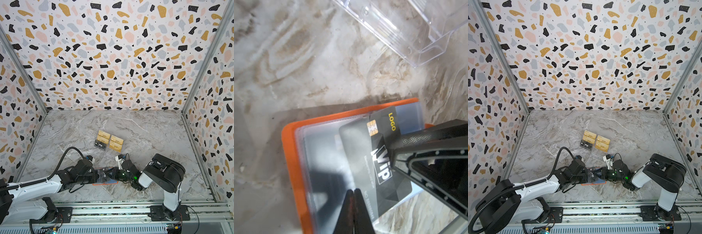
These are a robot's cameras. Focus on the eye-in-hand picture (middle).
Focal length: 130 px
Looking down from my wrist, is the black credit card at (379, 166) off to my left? no
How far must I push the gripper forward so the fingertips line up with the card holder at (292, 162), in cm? 1.1 cm
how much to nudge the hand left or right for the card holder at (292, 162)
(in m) left 0.042 m
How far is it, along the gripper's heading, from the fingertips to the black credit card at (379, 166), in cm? 2.6 cm
